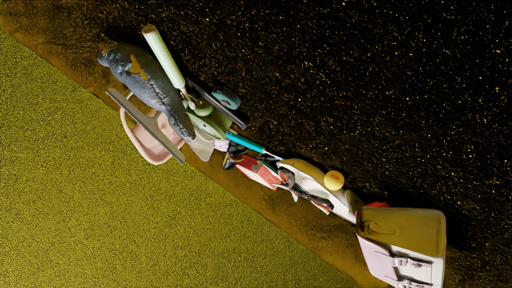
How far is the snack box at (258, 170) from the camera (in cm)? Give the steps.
Edges: (240, 161), (277, 188)
Real size across the view ~ 14.8 cm
Apparent size = sqrt((277 - 240)**2 + (188 - 161)**2) = 46 px
Focal length ~ 370 px
Depth = focal length * real size / apparent size = 370 * 14.8 / 46 = 119.0 cm
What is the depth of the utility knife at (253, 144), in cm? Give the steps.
Edges: (225, 133), (282, 159)
Real size across the view ~ 16.4 cm
Apparent size = sqrt((282 - 225)**2 + (159 - 133)**2) = 63 px
Depth = focal length * real size / apparent size = 370 * 16.4 / 63 = 96.3 cm
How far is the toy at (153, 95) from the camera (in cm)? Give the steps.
Edges: (101, 52), (195, 137)
Real size across the view ~ 28.2 cm
Apparent size = sqrt((195 - 101)**2 + (137 - 52)**2) = 127 px
Depth = focal length * real size / apparent size = 370 * 28.2 / 127 = 82.2 cm
